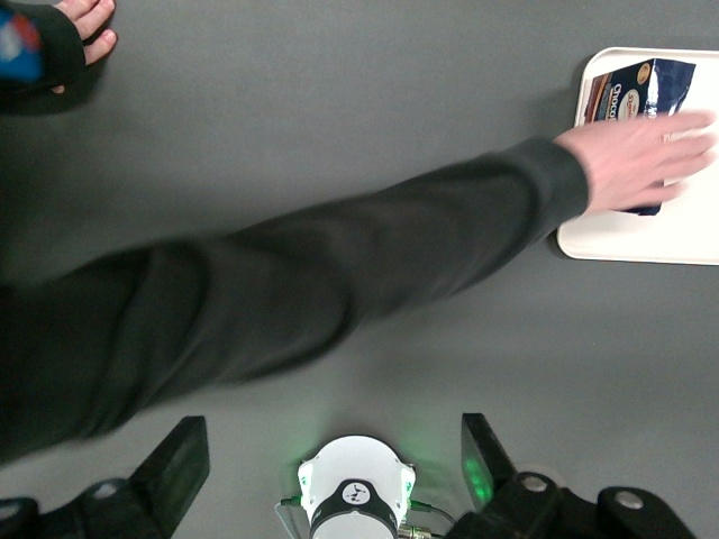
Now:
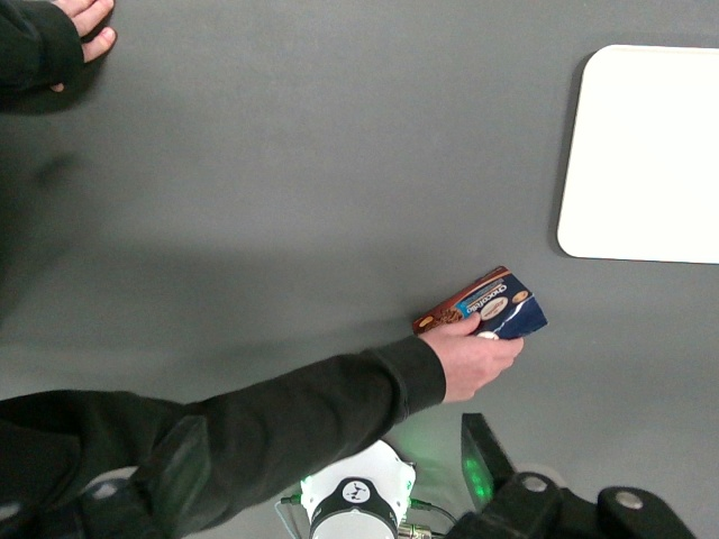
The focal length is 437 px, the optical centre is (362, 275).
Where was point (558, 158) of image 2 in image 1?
out of view
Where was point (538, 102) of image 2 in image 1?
out of view
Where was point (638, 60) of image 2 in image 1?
out of view
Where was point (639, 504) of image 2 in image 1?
on the gripper
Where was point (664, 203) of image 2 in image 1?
out of view
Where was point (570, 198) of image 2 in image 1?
out of view
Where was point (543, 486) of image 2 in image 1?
on the gripper
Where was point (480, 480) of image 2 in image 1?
on the gripper
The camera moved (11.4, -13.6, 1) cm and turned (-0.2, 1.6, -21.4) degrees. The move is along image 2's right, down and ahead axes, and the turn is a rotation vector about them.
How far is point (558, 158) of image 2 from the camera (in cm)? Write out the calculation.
In image 1: out of view, so can't triangulate
Depth ≈ 48.3 cm
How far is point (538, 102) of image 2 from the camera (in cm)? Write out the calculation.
In image 1: out of view, so can't triangulate
Depth ≈ 45.9 cm
